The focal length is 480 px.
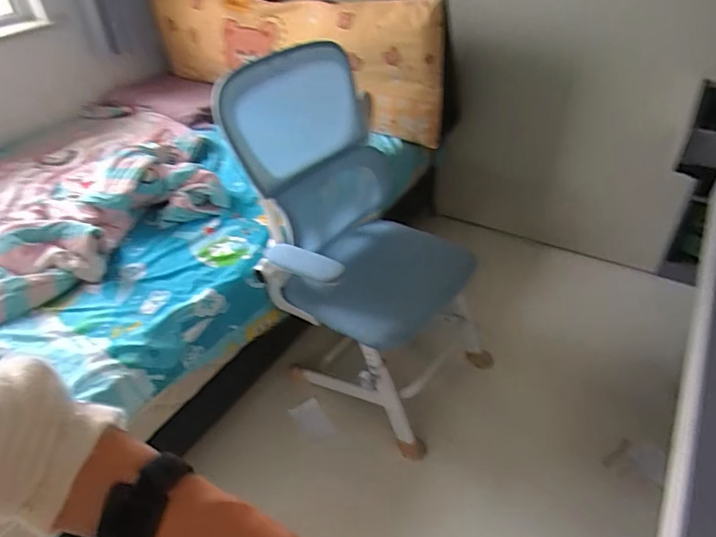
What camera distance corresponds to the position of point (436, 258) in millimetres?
1502

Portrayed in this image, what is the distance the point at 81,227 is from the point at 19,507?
1.177 m

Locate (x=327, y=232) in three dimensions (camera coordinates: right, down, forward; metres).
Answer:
(-0.086, -0.105, 1.400)

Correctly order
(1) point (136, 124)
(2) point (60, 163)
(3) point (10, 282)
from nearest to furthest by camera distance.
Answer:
(3) point (10, 282), (2) point (60, 163), (1) point (136, 124)

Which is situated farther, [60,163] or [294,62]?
[60,163]

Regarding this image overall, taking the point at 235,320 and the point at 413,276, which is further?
the point at 413,276

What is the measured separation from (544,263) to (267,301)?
1298mm

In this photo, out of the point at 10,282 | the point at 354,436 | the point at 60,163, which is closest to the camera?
the point at 10,282

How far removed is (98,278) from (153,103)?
116.9 centimetres

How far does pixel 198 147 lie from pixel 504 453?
154.2 cm

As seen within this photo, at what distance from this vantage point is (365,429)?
1528mm

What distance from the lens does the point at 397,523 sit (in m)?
1.393

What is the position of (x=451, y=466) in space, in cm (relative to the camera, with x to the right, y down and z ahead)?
(28.6, 59.9, 146.7)

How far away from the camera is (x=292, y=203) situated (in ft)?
4.379

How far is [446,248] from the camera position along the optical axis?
150.7 cm

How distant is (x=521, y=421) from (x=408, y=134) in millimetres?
1116

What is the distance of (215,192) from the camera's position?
153.7cm

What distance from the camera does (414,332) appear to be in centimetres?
125.2

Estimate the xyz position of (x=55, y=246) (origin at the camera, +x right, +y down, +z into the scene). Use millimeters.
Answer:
(-823, -60, 1320)

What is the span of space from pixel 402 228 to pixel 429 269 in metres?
0.175

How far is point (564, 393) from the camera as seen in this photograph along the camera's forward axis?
1.532 metres

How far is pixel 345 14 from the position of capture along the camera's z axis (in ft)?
5.695
